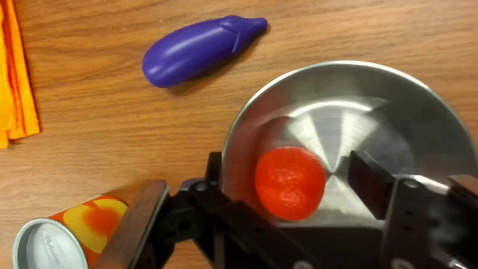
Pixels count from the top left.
Find the true width of the red ball. Report lengths in millimeters. No need to be exact. Just the number.

42

Is the orange cloth nearer to the camera than the red ball, or the other way round?

red ball

